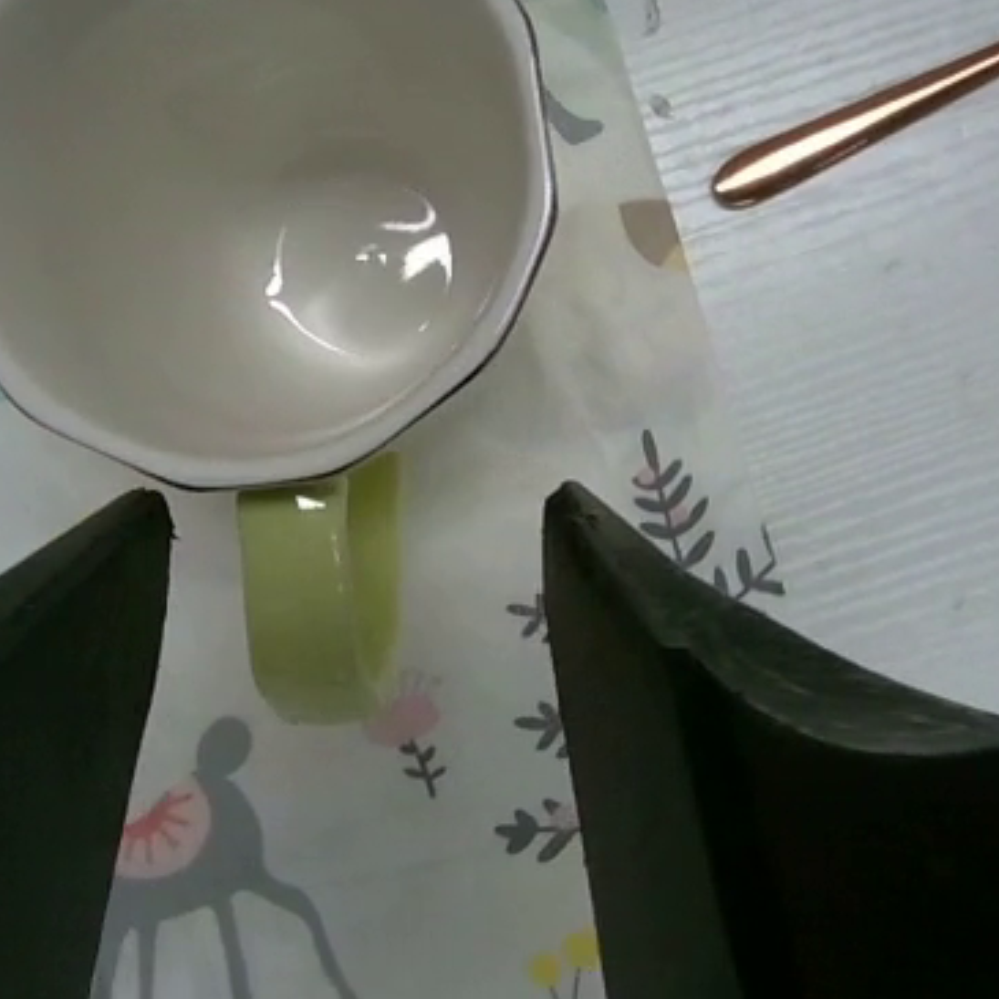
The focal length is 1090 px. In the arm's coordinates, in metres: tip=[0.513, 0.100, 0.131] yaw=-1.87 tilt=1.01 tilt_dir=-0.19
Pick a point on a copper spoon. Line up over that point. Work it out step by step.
Copper spoon: at (764, 171)
Where the gripper would land: (353, 511)
Error right in the picture: about 0.072 m
Error up in the picture: about 0.071 m
Picture right, in the arm's axes = (cos(yaw), sin(yaw)) = (cos(-1.87), sin(-1.87)) = (-0.295, -0.956)
Picture up, in the arm's axes = (-sin(yaw), cos(yaw)) = (0.956, -0.295)
Move = error right * picture right + error up * picture up = 0.072 * (-0.295, -0.956) + 0.071 * (0.956, -0.295) = (0.047, -0.090) m
New position = tip + move = (0.513, 0.100) + (0.047, -0.090) = (0.560, 0.010) m
Distance to move = sqrt(0.047^2 + (-0.090)^2) = 0.102 m
Lined up to begin with (within 0.02 m)? 0.102 >= 0.02, so no
